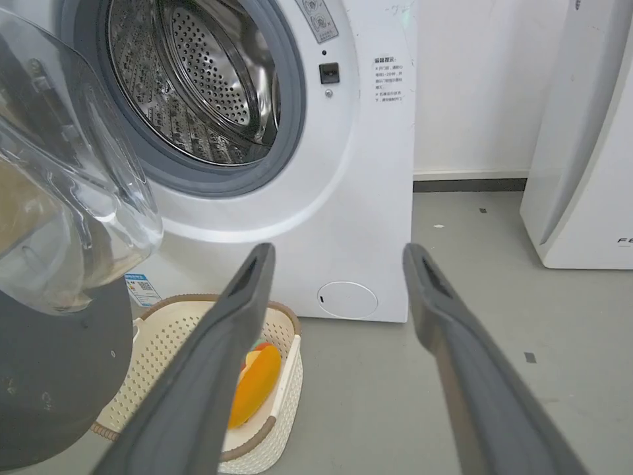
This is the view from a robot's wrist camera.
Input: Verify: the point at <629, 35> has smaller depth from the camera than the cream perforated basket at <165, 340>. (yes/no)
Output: yes
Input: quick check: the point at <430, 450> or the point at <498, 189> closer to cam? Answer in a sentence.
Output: Of the point at <430, 450> and the point at <498, 189>, the camera is closer to the point at <430, 450>.
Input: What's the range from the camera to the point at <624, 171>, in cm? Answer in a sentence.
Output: Measured from the camera, the point at <624, 171> is 49.9 centimetres away.
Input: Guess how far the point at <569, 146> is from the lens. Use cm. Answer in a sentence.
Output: The point at <569, 146> sits 55.3 centimetres from the camera.
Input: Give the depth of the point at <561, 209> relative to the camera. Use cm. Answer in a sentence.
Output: The distance from the camera to the point at <561, 209> is 61.9 centimetres.
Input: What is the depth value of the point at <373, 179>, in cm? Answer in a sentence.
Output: Measured from the camera, the point at <373, 179> is 43.1 centimetres away.
